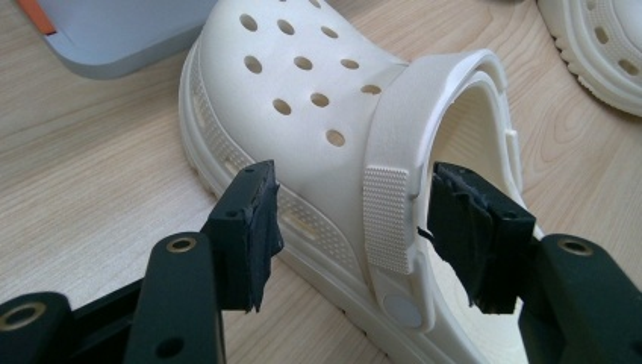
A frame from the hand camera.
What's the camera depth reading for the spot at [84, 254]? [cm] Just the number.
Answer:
15.2
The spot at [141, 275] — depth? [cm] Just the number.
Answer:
15.5
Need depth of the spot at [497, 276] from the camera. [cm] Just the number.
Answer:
7.6
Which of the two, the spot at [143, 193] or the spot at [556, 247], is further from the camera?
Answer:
spot at [143, 193]
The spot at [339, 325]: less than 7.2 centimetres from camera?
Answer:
No
